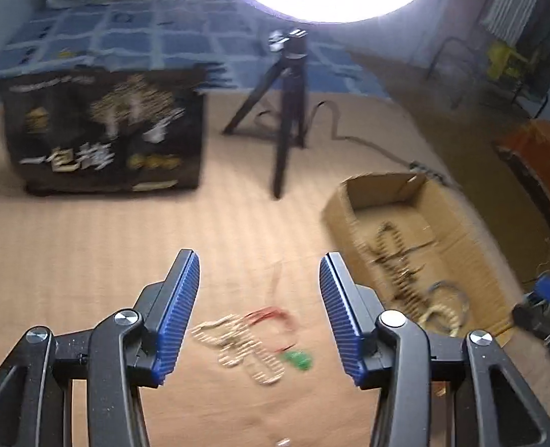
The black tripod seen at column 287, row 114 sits 13.6 inches from the camera.
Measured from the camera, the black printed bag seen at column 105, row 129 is 11.0 inches away.
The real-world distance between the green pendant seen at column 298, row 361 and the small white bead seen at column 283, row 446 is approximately 3.4 inches.
